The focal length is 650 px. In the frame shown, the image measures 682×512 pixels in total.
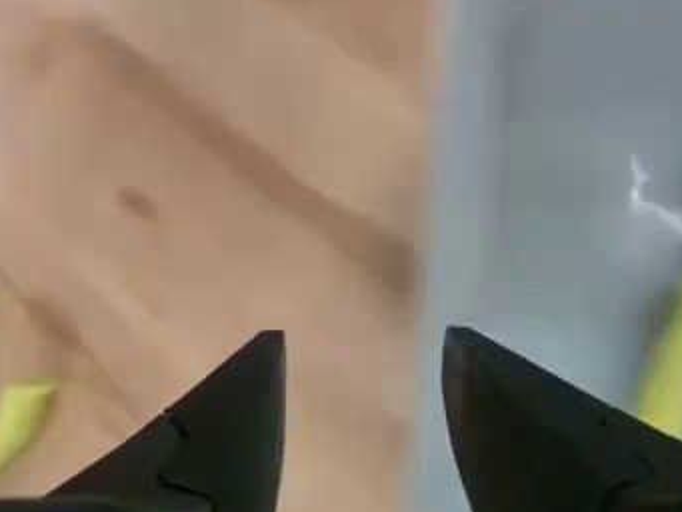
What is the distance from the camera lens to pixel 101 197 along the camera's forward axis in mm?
261

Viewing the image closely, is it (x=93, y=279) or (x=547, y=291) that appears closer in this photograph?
(x=547, y=291)

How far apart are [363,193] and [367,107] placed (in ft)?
0.097

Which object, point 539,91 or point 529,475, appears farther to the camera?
point 539,91

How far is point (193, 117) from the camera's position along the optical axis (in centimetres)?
24.5

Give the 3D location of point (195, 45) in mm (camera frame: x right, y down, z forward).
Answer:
(-55, -80, 243)

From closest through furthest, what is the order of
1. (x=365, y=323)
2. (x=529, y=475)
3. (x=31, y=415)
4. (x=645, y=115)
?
1. (x=529, y=475)
2. (x=645, y=115)
3. (x=365, y=323)
4. (x=31, y=415)

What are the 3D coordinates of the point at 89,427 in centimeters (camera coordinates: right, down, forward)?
(-10.6, 7.2, 27.0)

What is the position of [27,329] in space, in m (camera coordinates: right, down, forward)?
(-0.136, 0.032, 0.277)

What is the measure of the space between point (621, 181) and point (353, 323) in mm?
98

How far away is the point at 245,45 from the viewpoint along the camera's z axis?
9.32 inches

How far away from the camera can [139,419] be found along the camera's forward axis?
0.858 feet

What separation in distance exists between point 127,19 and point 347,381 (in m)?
0.163

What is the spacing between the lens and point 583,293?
0.669 ft

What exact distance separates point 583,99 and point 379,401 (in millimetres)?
119

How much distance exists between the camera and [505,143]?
0.683 feet

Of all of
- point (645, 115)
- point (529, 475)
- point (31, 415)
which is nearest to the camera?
point (529, 475)

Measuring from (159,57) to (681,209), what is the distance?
0.620ft

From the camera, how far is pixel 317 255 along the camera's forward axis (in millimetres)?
233

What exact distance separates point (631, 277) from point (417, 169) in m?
0.074

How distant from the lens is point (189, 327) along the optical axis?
9.91 inches

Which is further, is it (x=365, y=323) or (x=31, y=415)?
(x=31, y=415)

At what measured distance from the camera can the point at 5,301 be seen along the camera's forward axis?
280 mm
